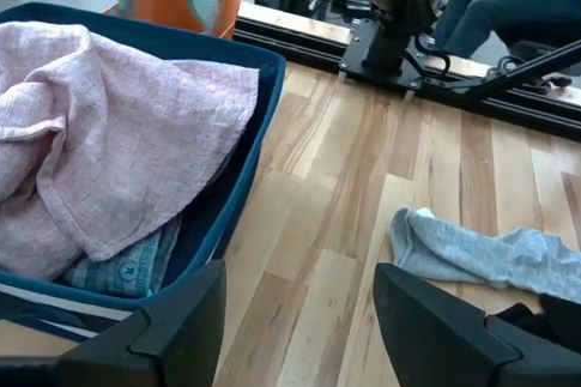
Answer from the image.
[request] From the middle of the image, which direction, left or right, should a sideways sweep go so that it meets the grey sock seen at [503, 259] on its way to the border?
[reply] right
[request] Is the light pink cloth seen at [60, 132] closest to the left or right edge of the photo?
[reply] left
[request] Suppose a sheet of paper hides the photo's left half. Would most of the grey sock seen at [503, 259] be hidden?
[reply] no
